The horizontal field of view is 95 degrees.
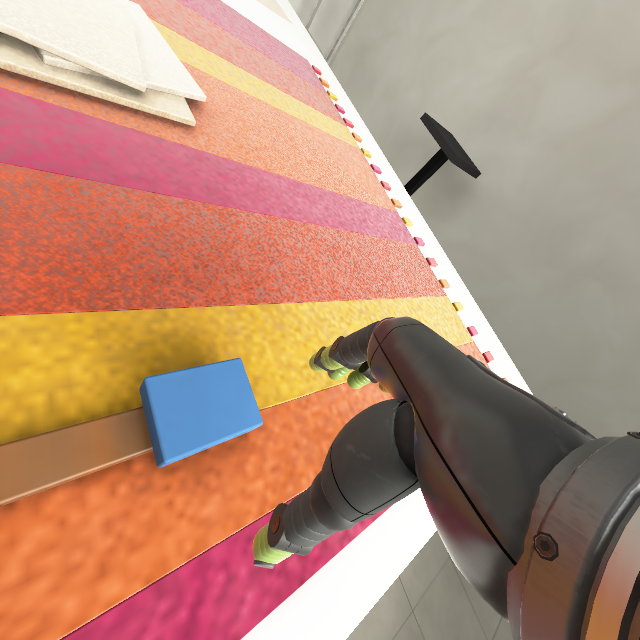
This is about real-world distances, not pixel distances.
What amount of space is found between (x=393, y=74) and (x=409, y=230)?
243.5 cm

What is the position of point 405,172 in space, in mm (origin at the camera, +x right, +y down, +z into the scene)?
(675, -1165, 2318)

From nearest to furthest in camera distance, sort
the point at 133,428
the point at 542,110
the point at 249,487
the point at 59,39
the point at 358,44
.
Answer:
the point at 133,428 → the point at 249,487 → the point at 59,39 → the point at 542,110 → the point at 358,44

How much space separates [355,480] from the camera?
96mm

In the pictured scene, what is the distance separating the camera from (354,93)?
2.622m

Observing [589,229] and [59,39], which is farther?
[589,229]

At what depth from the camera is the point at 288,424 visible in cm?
25.0

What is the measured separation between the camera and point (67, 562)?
0.476 ft

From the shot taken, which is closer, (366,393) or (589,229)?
(366,393)

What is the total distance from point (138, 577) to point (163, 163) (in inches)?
13.74

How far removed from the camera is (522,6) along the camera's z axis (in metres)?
1.703

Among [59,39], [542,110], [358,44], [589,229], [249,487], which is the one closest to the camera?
[249,487]

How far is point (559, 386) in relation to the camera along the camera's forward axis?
170.8 cm

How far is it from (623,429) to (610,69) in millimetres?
1827

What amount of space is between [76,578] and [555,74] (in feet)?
8.292

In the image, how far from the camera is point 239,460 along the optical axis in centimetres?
21.4

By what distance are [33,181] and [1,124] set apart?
5.8 cm

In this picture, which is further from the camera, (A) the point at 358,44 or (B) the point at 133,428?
(A) the point at 358,44

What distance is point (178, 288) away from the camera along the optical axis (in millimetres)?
252

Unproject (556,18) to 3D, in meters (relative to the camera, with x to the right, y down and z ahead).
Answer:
(1.289, -1.643, 1.599)

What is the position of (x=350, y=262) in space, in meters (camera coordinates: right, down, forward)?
(0.045, -0.085, 0.435)

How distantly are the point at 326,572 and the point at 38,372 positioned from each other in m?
0.239

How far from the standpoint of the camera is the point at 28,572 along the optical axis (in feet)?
0.450
